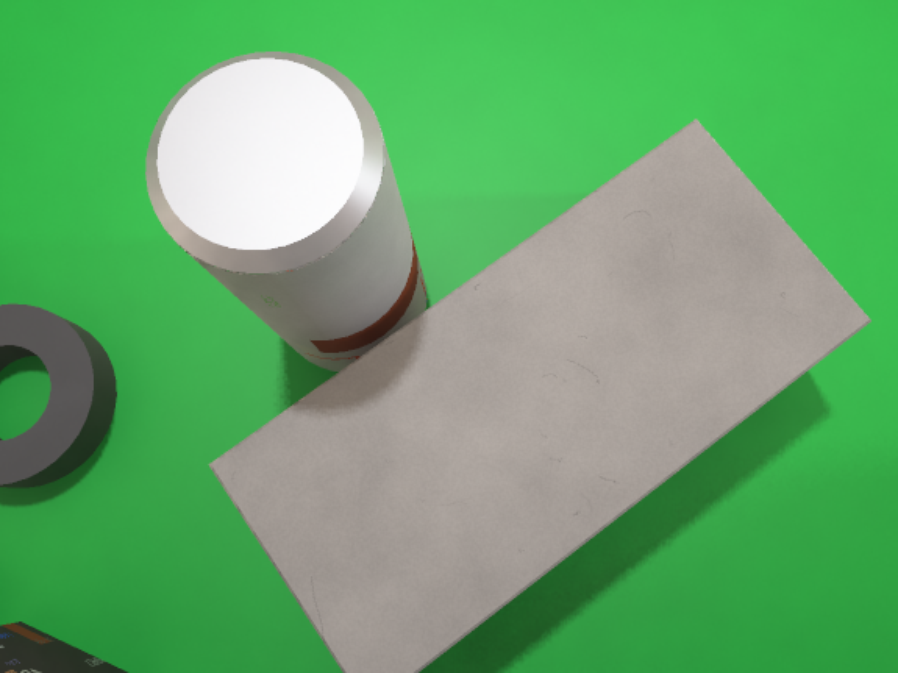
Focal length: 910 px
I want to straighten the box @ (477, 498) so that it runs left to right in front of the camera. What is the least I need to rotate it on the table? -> about 36 degrees
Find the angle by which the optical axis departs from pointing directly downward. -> about 12 degrees
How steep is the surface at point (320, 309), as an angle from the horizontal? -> about 90 degrees
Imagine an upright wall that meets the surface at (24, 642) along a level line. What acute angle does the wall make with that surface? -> about 0 degrees
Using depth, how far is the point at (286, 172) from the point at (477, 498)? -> about 11 centimeters
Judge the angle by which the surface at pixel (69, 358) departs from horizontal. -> about 0 degrees
